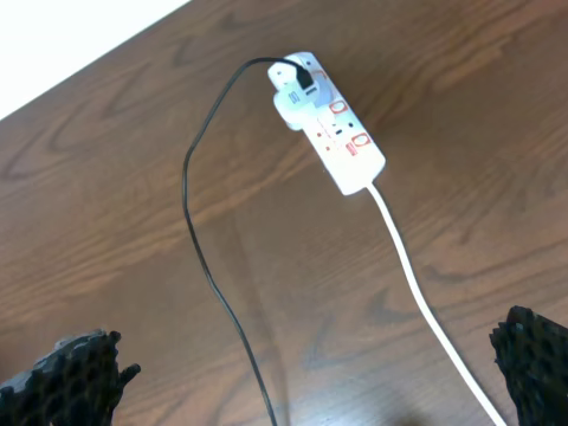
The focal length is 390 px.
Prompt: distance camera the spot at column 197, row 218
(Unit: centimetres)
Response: It's about 52.0 cm away.

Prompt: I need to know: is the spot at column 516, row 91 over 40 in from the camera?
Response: no

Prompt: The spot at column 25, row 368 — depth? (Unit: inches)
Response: Approximately 20.8 in.

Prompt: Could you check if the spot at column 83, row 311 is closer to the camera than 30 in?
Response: yes

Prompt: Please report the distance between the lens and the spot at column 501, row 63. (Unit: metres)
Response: About 0.473 m from the camera.

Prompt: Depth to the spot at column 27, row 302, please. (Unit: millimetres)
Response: Close to 554 mm.

